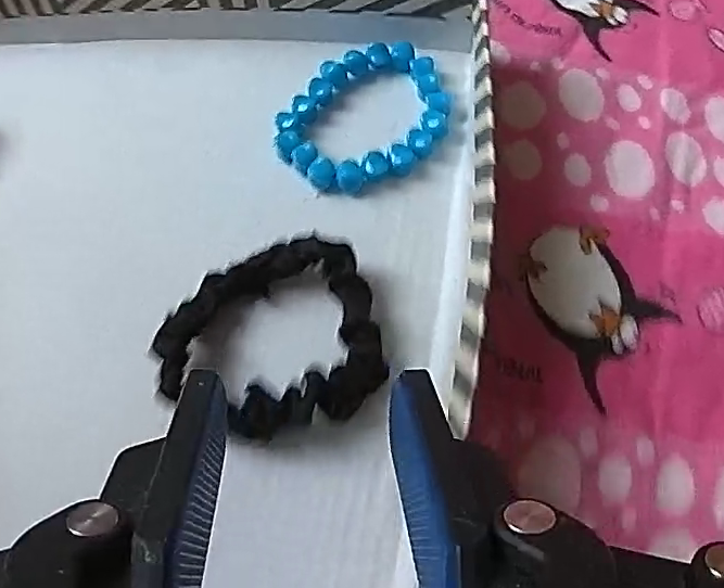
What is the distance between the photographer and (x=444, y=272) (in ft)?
0.680

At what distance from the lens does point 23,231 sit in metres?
0.227

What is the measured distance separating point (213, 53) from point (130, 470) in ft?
0.683

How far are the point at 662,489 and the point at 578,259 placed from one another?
0.078 meters

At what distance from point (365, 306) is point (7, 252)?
0.137 m

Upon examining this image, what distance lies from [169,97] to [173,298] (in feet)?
0.293

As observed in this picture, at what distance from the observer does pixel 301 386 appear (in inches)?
7.14

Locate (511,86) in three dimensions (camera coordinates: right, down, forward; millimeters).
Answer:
(58, -78, 242)

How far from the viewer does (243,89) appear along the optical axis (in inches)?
9.72

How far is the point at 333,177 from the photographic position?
0.220 m

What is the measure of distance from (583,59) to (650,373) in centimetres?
12.9

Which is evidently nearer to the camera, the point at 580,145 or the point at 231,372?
the point at 231,372

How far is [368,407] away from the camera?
0.190 meters

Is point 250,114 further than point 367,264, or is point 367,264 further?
point 250,114

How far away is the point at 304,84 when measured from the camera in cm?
24.5

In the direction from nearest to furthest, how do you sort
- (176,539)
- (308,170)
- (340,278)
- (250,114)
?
1. (176,539)
2. (340,278)
3. (308,170)
4. (250,114)

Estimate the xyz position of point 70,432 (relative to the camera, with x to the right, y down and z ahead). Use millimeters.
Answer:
(-90, 45, 193)

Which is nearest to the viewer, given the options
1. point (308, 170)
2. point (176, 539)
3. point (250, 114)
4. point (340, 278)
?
point (176, 539)

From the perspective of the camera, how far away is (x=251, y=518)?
0.180 m

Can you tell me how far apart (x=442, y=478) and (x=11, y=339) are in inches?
6.93

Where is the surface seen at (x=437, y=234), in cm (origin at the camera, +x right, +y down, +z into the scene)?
(2.4, -1.9, 21.4)

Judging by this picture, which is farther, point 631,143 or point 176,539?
point 631,143

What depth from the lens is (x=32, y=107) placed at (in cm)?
25.4
